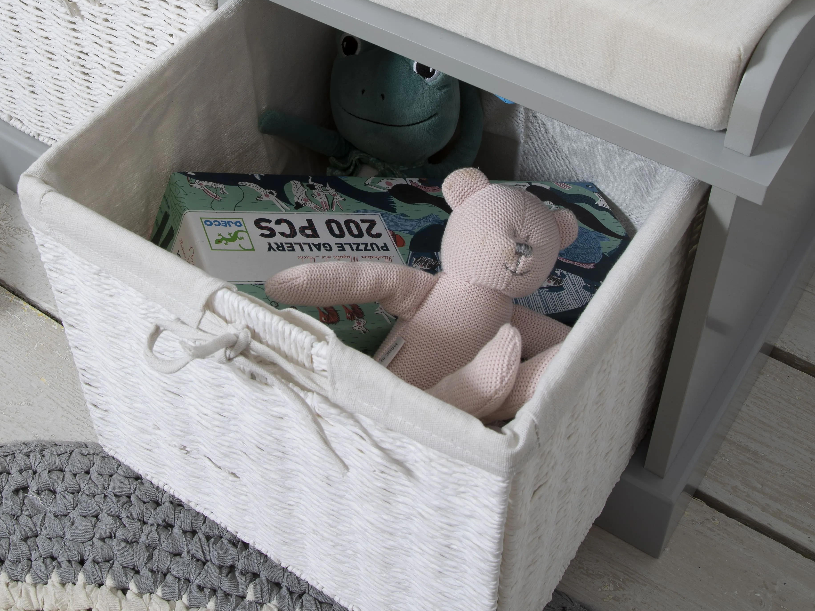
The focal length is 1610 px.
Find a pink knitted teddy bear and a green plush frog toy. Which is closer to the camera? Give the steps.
Pink knitted teddy bear: pixel (459, 300), depth ≈ 105.0 cm
Green plush frog toy: pixel (390, 116), depth ≈ 124.0 cm
Compare the depths: 105.0 < 124.0
Closer: pink knitted teddy bear
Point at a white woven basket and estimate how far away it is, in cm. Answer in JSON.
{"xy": [33, 21], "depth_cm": 131.5}
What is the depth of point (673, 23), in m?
0.92
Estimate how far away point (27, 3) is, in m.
1.30
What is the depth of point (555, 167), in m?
1.25
